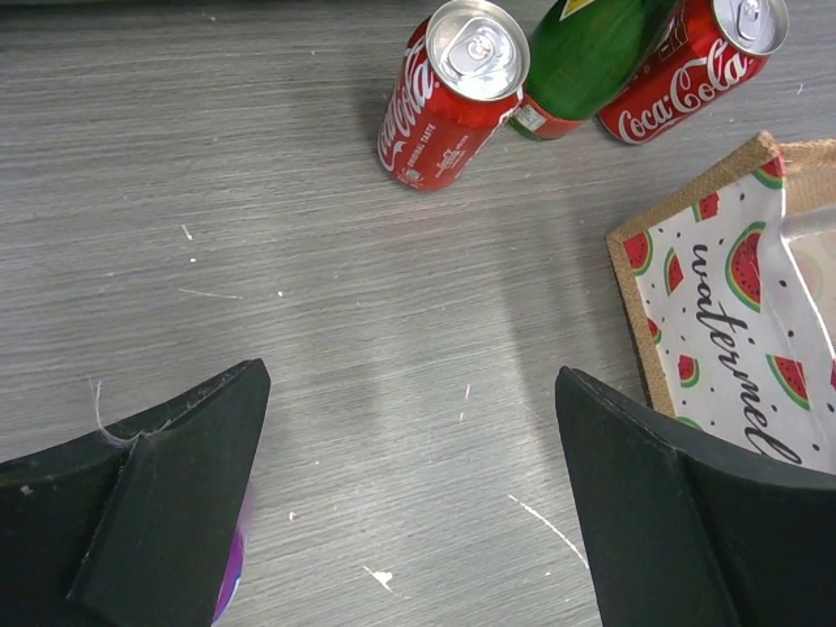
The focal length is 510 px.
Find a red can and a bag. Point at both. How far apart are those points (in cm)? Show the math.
Red can: at (457, 92), depth ≈ 24.2 cm
Bag: at (724, 268), depth ≈ 28.6 cm
Difference across the image ≈ 17.3 cm
Depth difference = 28.6 − 24.2 = 4.4 cm
Straight-line distance = √(difference across the image² + depth difference²) = √(17.3² + 4.4²) = 17.9 cm
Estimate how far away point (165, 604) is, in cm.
9.1
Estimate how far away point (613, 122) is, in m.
0.378
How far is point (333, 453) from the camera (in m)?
0.319
